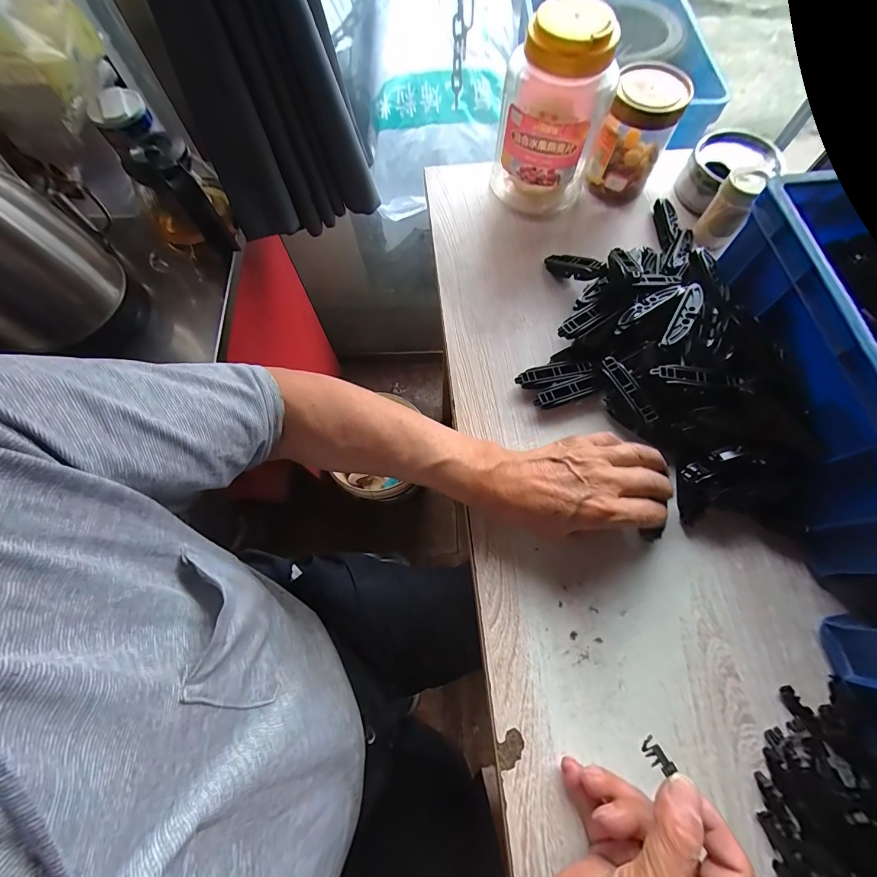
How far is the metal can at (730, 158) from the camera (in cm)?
47.9
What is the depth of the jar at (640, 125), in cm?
46.5
